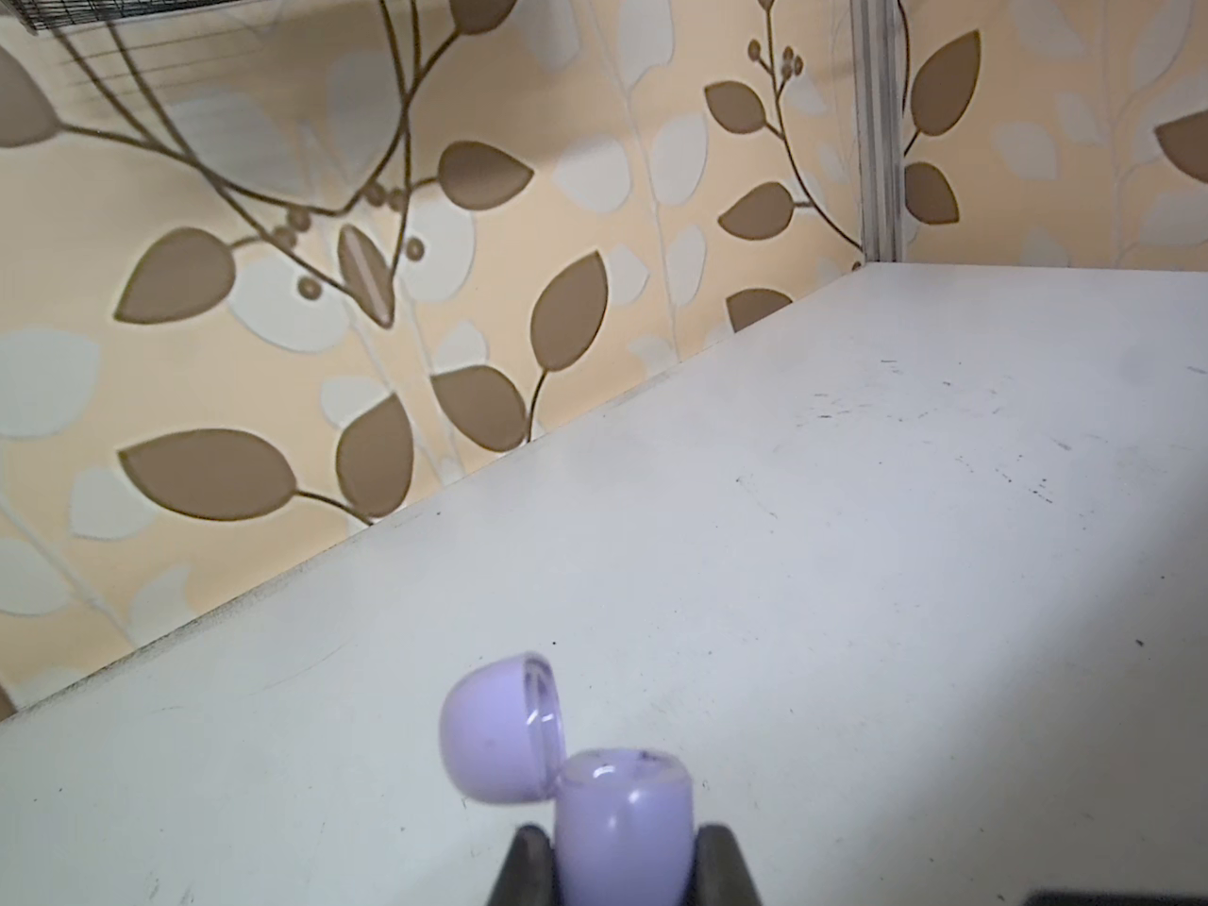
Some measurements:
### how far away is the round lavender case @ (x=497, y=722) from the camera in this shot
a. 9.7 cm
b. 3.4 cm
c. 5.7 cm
a

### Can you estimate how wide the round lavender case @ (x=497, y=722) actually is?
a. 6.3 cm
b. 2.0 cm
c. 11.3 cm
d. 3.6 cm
b

